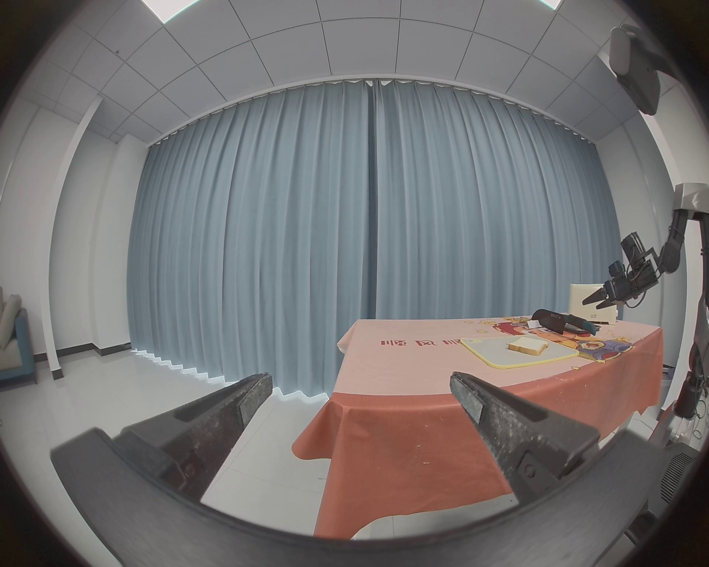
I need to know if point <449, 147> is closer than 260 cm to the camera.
yes
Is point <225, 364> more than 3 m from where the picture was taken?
no
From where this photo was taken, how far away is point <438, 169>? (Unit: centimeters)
roughly 126.8 cm
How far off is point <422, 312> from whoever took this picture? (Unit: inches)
roughly 51.2 in
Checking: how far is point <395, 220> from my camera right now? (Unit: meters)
roughly 1.299 m
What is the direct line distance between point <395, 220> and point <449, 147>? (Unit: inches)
roughly 32.4 in
